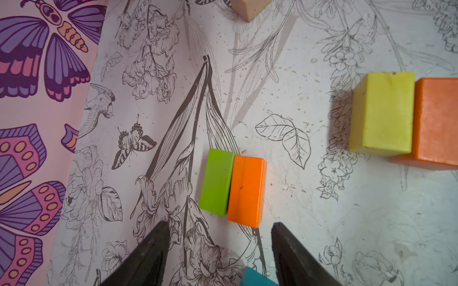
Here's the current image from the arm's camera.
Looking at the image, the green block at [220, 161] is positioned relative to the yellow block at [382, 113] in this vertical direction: down.
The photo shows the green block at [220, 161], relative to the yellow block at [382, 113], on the left.
